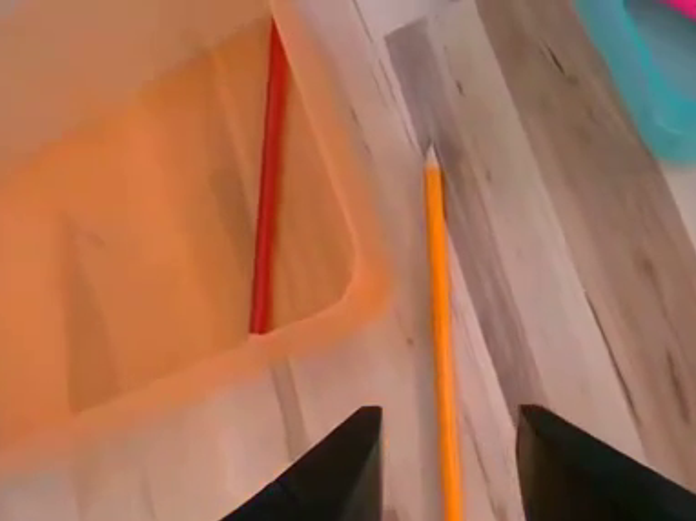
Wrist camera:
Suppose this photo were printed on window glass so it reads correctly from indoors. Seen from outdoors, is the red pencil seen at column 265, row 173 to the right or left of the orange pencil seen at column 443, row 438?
Right
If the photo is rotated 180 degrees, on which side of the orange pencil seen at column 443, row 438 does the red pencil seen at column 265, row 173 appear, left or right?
Right
